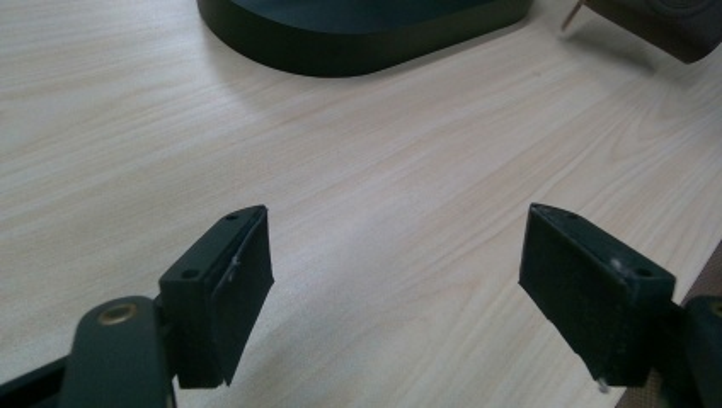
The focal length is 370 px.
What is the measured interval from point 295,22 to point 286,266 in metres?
0.127

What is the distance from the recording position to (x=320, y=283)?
0.498 feet

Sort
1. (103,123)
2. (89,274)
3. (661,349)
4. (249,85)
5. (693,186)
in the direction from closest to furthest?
(661,349)
(89,274)
(103,123)
(249,85)
(693,186)

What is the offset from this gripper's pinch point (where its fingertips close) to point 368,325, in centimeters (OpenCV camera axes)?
(-0.7, 4.1, 3.3)

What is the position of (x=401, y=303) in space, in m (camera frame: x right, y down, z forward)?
(0.017, 0.041, 0.154)

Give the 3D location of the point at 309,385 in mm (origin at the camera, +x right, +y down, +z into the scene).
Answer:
(-19, 64, 131)

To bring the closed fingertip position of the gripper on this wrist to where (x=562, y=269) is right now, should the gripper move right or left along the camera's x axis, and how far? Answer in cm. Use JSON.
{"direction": "right", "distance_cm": 3.5}

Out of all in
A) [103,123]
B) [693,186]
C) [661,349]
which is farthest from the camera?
[693,186]

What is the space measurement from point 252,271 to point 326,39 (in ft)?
0.498

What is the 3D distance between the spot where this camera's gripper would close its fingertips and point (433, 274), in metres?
0.060

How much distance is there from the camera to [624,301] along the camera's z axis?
65mm

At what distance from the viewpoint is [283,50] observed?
202 mm

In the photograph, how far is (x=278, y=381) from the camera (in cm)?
13.0

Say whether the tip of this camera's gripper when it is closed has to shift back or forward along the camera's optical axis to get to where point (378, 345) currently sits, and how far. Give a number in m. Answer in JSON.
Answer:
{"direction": "forward", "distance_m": 0.030}

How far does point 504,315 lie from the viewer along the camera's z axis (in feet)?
0.526

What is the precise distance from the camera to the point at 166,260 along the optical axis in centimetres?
14.4

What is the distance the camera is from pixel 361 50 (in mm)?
210

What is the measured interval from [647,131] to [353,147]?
8.47 inches

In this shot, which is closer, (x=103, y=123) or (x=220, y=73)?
(x=103, y=123)

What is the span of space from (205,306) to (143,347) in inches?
0.44

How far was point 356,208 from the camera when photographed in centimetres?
17.5

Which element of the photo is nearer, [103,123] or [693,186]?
[103,123]

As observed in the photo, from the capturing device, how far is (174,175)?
0.539ft

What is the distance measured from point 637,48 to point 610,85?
0.084 metres

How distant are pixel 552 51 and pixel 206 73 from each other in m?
0.255

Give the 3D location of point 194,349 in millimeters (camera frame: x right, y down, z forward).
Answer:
(-30, 26, 67)

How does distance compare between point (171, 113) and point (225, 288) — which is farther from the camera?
point (171, 113)
